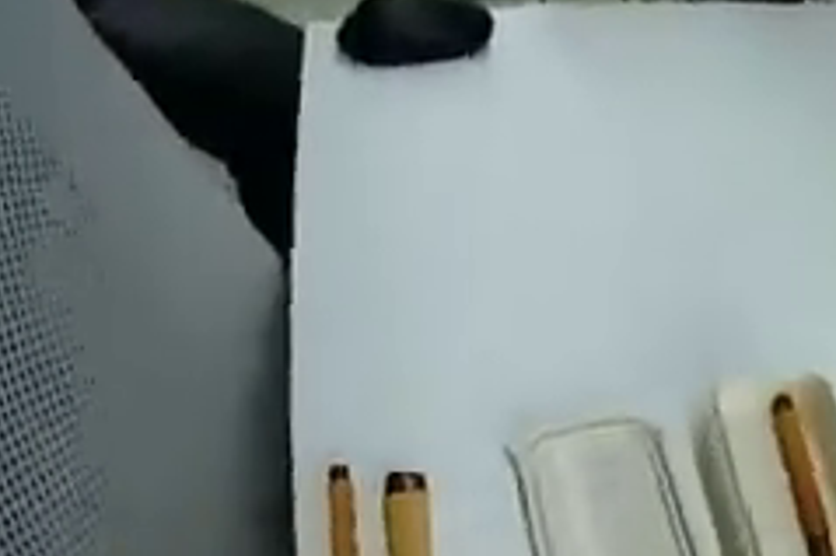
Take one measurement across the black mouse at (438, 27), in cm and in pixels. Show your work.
Physical size: about 9.4 cm
Edge pixels: (344, 27), (491, 27)
Size in pixels = 491 - 344 = 147 px
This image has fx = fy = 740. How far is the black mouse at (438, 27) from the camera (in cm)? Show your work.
Distance from the camera = focal length * physical size / size in pixels = 740 * 9.4 / 147 = 47.3 cm
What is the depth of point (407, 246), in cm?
35.0
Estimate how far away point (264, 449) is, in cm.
28.2
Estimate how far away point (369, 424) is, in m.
0.285
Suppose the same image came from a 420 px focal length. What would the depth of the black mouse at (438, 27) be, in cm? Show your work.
Distance from the camera = focal length * physical size / size in pixels = 420 * 9.4 / 147 = 26.9 cm
